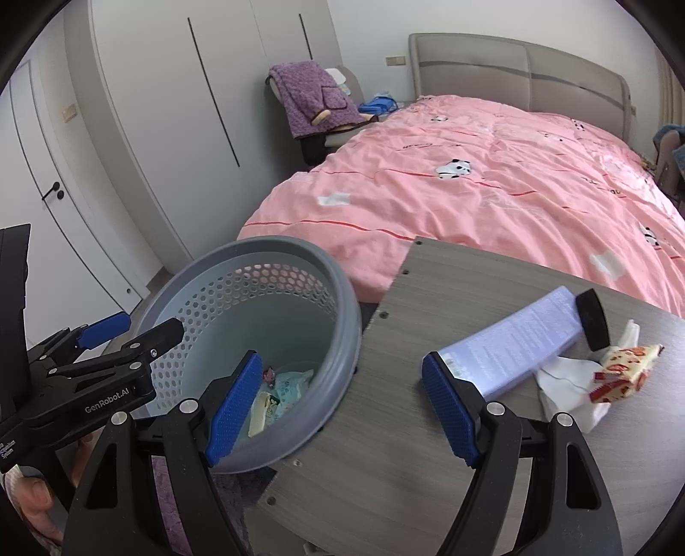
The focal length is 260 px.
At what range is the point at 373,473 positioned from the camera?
0.14m

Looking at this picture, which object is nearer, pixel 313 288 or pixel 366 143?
pixel 313 288

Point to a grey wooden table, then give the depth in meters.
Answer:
(385,428), 0.166 meters

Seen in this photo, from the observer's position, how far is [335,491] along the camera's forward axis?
140 millimetres

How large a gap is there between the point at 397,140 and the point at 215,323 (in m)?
0.79

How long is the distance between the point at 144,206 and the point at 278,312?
1.14 meters

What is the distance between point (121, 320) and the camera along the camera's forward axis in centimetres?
17.1

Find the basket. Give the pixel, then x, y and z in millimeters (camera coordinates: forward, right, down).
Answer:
(355, 325), at (204, 10, 30)

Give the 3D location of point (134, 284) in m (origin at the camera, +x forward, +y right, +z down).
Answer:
(1.331, -1.362, -0.016)

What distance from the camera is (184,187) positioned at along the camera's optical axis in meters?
1.02

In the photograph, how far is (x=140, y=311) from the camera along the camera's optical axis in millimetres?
1334

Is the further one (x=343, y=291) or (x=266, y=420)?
(x=266, y=420)

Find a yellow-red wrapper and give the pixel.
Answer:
[625,372]

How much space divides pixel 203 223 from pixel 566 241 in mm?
1411

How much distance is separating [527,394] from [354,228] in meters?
0.38

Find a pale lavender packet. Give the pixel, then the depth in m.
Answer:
(514, 342), 0.153 m

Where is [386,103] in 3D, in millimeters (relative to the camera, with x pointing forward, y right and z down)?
(1536, 317, -1318)

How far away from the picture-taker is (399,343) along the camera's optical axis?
21.1cm

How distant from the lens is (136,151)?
73.3 centimetres

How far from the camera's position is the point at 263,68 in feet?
3.70
